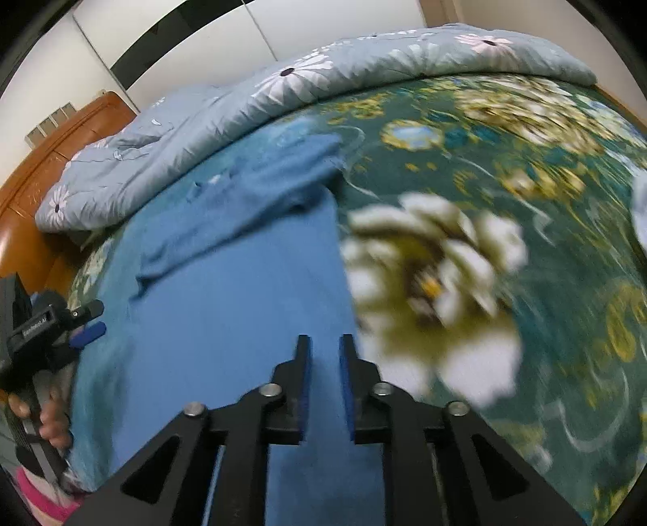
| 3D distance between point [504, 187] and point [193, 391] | 32.4cm |
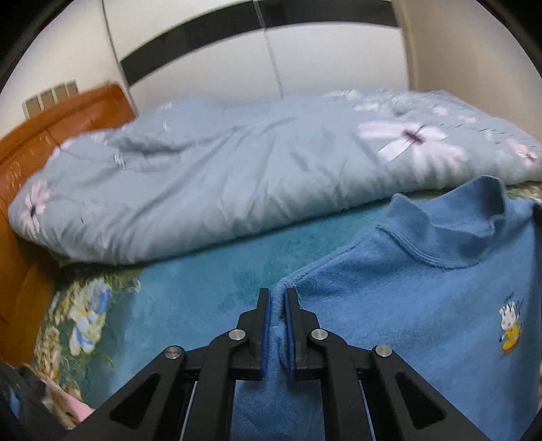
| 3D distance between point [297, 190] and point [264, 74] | 131.0cm |
